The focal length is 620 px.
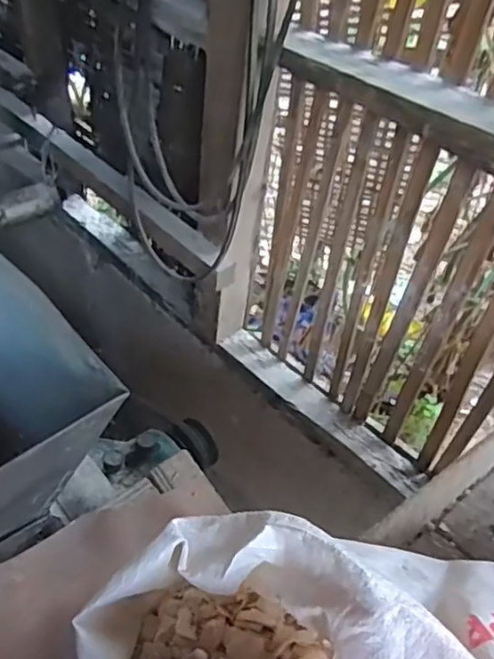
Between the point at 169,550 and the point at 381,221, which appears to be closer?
the point at 169,550

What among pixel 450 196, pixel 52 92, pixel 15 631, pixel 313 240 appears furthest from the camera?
pixel 52 92

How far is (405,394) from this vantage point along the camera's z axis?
1.187 meters

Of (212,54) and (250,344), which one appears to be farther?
(250,344)

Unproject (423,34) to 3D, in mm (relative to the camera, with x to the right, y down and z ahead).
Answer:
(222, -374, 945)

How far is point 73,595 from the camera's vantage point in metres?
0.507

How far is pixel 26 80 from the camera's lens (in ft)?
4.868

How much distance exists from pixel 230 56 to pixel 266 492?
2.864 ft

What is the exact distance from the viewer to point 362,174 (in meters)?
1.066

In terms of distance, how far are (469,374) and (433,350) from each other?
72 mm

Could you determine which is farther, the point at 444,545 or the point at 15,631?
the point at 444,545

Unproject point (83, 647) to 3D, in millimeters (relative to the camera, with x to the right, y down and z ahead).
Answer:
(-125, 245, 429)

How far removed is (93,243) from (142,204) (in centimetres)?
49.4

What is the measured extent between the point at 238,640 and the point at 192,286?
100.3cm

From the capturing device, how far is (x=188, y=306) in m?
1.452

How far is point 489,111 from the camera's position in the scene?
0.865 meters

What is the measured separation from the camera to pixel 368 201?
3.532ft

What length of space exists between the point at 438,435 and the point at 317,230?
43.0 cm

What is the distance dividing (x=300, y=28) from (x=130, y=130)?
33.4cm

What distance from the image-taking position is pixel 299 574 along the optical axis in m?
0.455

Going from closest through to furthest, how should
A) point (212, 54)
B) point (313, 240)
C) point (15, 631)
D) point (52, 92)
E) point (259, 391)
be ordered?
1. point (15, 631)
2. point (212, 54)
3. point (313, 240)
4. point (259, 391)
5. point (52, 92)

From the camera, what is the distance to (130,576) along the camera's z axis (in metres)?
0.464

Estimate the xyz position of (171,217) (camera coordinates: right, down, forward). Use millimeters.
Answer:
(-155, -210, 1272)
